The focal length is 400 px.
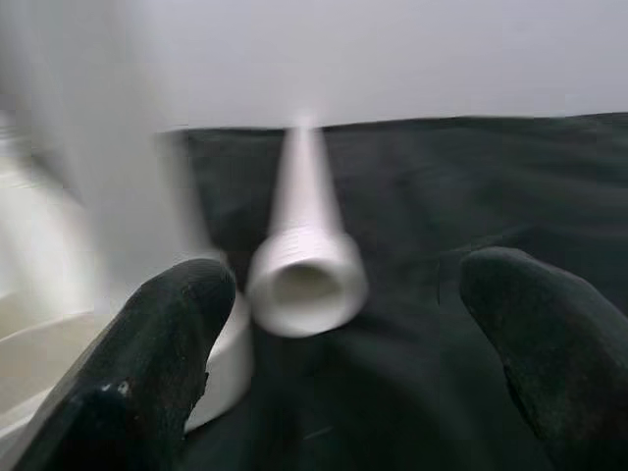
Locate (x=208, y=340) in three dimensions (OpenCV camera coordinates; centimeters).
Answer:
(-2.2, 2.3, 8.3)

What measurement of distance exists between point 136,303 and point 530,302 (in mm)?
73

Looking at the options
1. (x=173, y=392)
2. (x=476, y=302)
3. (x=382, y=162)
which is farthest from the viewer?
(x=382, y=162)

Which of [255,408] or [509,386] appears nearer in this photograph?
[509,386]

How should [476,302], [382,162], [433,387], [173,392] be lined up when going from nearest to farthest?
1. [173,392]
2. [476,302]
3. [433,387]
4. [382,162]

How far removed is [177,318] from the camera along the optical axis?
0.071 metres

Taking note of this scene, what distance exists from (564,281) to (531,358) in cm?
1.6

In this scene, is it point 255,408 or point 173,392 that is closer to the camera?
point 173,392

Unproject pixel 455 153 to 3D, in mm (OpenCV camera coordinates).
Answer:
(139, -76, 389)

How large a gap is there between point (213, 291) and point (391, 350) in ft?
0.324

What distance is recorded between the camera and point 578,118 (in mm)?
443

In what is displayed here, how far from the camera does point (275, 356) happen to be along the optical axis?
167 millimetres

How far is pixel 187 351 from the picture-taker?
73 mm

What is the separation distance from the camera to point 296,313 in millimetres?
188

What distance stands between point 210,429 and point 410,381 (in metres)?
0.074

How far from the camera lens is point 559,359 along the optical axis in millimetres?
67

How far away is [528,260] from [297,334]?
11.7cm

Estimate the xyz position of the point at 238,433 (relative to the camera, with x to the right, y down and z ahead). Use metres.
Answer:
(-0.026, 0.071, 0.138)

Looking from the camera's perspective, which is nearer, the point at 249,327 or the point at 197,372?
the point at 197,372

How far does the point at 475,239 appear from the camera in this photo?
0.238 m

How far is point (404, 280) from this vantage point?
20.4 cm

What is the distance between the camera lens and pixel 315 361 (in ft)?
0.539
